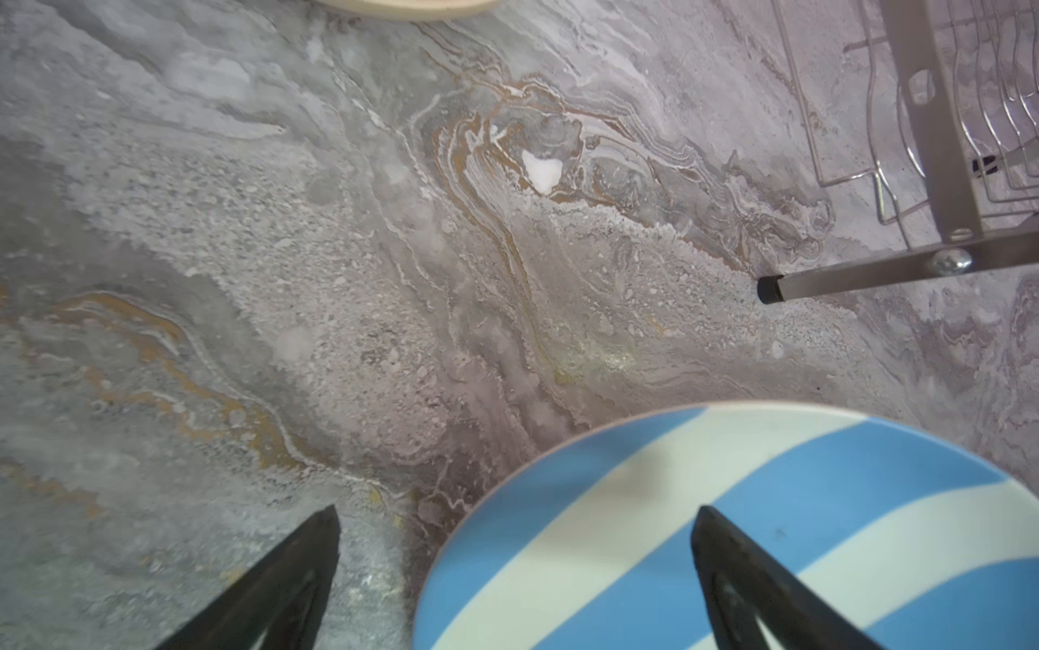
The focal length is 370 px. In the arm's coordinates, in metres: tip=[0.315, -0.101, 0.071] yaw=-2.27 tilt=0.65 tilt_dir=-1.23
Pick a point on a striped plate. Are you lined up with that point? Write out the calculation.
Striped plate: at (893, 520)
Where the gripper would land if lowered vertically: (458, 462)
Gap right in the picture ≈ 0.099 m
Gap up in the picture ≈ -0.001 m
Picture right, in the arm's axes = (cos(yaw), sin(yaw)) = (cos(-2.27), sin(-2.27)) = (-0.644, -0.765)
Picture up, in the arm's axes = (-sin(yaw), cos(yaw)) = (0.765, -0.644)
Move = gap right × picture right + gap up × picture up = 0.099 × (-0.644, -0.765) + (-0.001) × (0.765, -0.644) = (-0.065, -0.075) m
Target = tip + move = (0.315, -0.101) + (-0.065, -0.075) = (0.250, -0.176) m
Distance to move = √((-0.065)² + (-0.075)²) = 0.099 m
Lined up (within 0.02 m)? 0.099 ≥ 0.02, so no
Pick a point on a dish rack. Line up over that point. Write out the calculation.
Dish rack: at (943, 125)
Where the gripper would land if lowered vertically: (458, 462)
Gap right in the picture ≈ 0.176 m
Gap up in the picture ≈ 0.127 m
Picture right, in the arm's axes = (cos(yaw), sin(yaw)) = (cos(-2.27), sin(-2.27)) = (-0.644, -0.765)
Picture up, in the arm's axes = (-sin(yaw), cos(yaw)) = (0.765, -0.644)
Move = gap right × picture right + gap up × picture up = 0.176 × (-0.644, -0.765) + 0.127 × (0.765, -0.644) = (-0.016, -0.216) m
Target = tip + move = (0.315, -0.101) + (-0.016, -0.216) = (0.299, -0.317) m
Distance to move = √((-0.016)² + (-0.216)²) = 0.217 m
Lined up before the move (within 0.02 m)? 0.217 ≥ 0.02, so no
